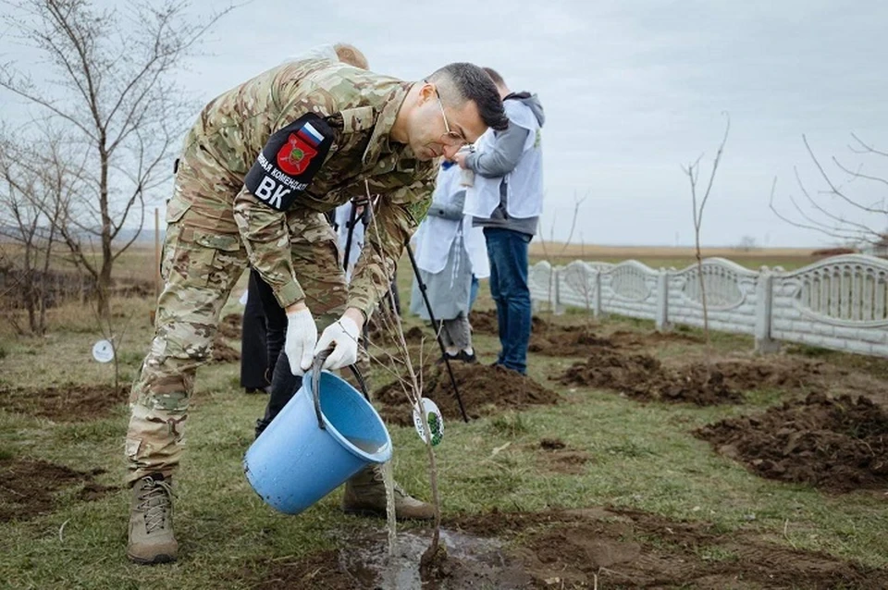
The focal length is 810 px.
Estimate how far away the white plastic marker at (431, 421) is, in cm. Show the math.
Edges: (424, 397), (433, 446)
Actual span parallel to the image plane: about 17.6 cm
Span in pixels = sqrt((433 - 424)^2 + (446 - 397)^2) = 50 px
Depth = focal length * actual span / span in pixels = 810 * 17.6 / 50 = 285.1 cm
